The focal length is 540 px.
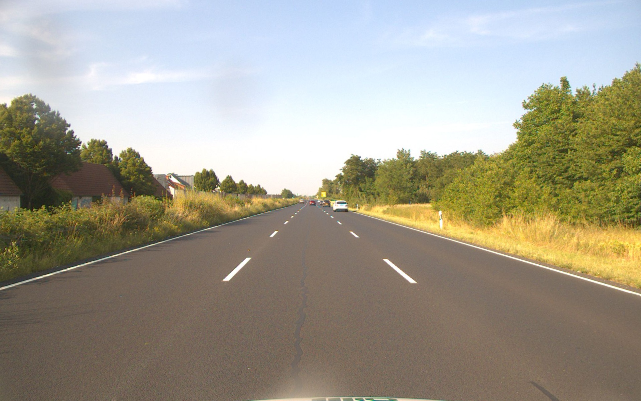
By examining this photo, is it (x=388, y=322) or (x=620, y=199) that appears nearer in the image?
(x=388, y=322)

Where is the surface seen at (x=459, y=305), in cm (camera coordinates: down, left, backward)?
(151, -195, -788)

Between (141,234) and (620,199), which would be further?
(620,199)

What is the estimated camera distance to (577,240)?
19.9 meters

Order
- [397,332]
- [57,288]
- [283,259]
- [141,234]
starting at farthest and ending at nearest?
1. [141,234]
2. [283,259]
3. [57,288]
4. [397,332]

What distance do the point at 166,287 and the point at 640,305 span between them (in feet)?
25.0

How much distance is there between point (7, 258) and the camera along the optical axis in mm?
11067

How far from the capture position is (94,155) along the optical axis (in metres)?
76.0

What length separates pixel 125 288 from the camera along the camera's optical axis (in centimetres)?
937

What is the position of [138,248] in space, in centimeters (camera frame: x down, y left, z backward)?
(147, 569, -1641)

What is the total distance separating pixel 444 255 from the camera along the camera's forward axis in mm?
15063

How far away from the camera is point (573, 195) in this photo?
97.7 ft

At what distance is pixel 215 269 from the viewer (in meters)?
11.9

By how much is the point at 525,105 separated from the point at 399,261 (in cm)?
3579

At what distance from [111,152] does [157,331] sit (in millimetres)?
76902

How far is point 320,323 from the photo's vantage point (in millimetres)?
6666

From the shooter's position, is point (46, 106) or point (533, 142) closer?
point (533, 142)

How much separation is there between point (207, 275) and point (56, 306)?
3495 mm

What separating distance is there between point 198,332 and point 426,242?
14.3m

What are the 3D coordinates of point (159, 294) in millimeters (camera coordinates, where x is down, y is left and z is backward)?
(1504, 2693, -8741)

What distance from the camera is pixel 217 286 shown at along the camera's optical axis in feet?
31.0

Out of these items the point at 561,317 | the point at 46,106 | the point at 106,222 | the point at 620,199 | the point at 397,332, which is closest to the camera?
the point at 397,332

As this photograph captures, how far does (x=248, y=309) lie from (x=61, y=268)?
640 centimetres
